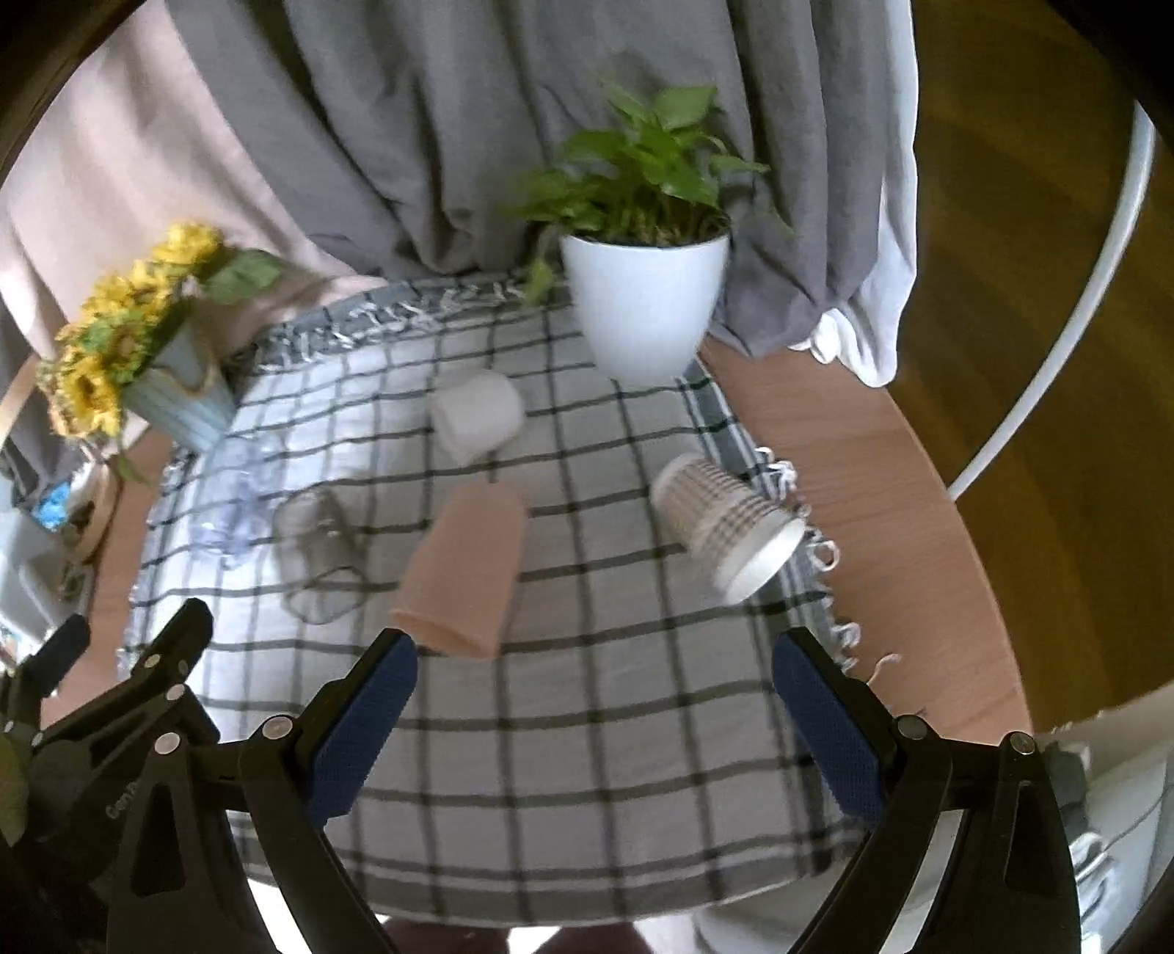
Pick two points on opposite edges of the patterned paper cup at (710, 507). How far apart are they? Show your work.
True size ≈ 10.4 cm
Opposite edges: (668, 465), (776, 573)
Size in the image = √((776 - 668)² + (573 - 465)²) = 153 px
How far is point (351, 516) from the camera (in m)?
0.359
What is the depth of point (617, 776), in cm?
24.5
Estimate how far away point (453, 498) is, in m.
0.302
